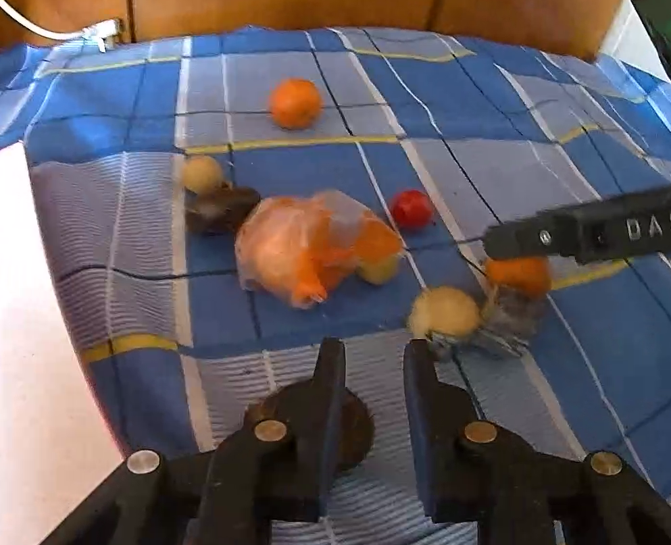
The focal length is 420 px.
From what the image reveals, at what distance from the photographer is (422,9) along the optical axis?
46.5 cm

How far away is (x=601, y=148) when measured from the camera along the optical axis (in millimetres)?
341

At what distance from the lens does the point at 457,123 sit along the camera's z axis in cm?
34.6

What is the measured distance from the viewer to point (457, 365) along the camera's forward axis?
0.21 meters

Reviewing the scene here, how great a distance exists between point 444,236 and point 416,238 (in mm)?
21

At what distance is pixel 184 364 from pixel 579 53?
777 millimetres

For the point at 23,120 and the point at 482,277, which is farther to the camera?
the point at 23,120

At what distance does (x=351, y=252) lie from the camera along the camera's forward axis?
19.1 cm

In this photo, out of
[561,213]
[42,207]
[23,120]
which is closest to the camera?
[561,213]

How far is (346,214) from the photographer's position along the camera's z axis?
0.19 meters

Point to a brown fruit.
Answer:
[355, 437]

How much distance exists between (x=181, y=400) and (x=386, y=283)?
126mm

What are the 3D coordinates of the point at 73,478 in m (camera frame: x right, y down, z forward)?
(-0.115, 0.091, 0.138)

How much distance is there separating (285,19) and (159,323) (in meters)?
0.41

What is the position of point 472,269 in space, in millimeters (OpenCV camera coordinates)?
(85, -1, 248)

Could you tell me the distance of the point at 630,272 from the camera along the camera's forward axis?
258mm

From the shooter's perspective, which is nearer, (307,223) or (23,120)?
(307,223)

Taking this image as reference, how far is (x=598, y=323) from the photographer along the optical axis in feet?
0.75
